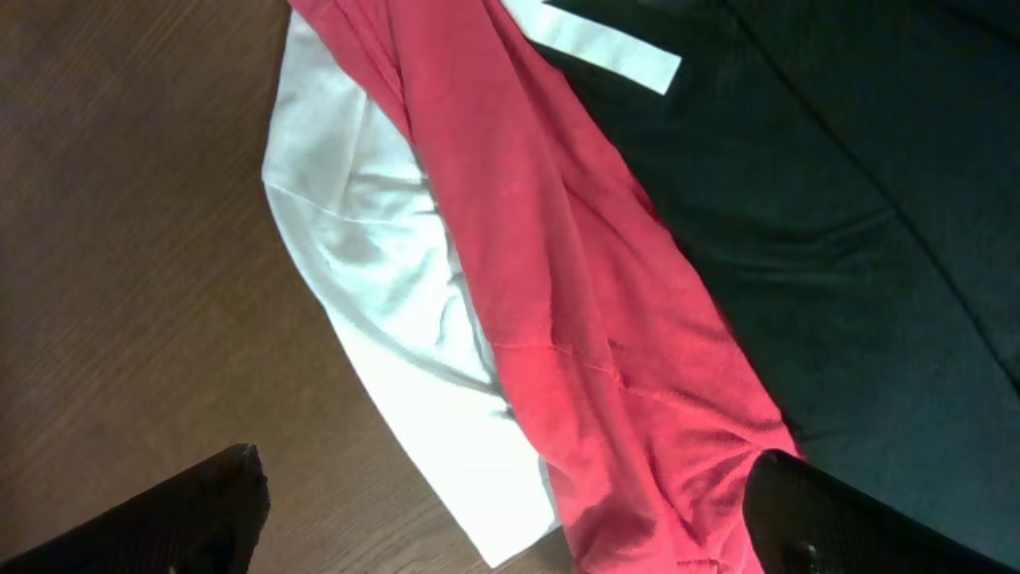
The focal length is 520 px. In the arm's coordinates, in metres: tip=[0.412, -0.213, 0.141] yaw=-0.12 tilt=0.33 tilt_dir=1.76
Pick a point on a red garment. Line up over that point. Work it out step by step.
Red garment: pixel (646, 413)
Spot straight below the gripper: (538, 331)
Offset right in the image ~ 0.048 m
Offset up in the image ~ -0.037 m
Image right, in the arm's axes = (cos(yaw), sin(yaw)) = (cos(-0.12), sin(-0.12)) = (0.993, -0.120)
Image up, in the arm's axes = (-sin(yaw), cos(yaw)) = (0.120, 0.993)
Move = offset right * image right + offset up * image up = 0.048 * (0.993, -0.120) + (-0.037) * (0.120, 0.993) = (0.043, -0.043) m
Goal = tip + move = (0.412, -0.213) + (0.043, -0.043) = (0.455, -0.256) m
Distance to move = sqrt(0.043**2 + (-0.043)**2) = 0.061 m
Already lined up (within 0.02 m)? 0.061 >= 0.02, so no
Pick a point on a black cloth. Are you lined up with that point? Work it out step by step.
Black cloth: pixel (819, 152)
Spot straight below the gripper: (538, 331)
Offset right in the image ~ 0.108 m
Offset up in the image ~ 0.073 m
Image right, in the arm's axes = (cos(yaw), sin(yaw)) = (cos(-0.12), sin(-0.12)) = (0.993, -0.120)
Image up, in the arm's axes = (-sin(yaw), cos(yaw)) = (0.120, 0.993)
Move = offset right * image right + offset up * image up = 0.108 * (0.993, -0.120) + 0.073 * (0.120, 0.993) = (0.116, 0.060) m
Goal = tip + move = (0.412, -0.213) + (0.116, 0.060) = (0.528, -0.153) m
Distance to move = sqrt(0.116**2 + 0.060**2) = 0.131 m
Lined up (within 0.02 m)? 0.131 >= 0.02, so no
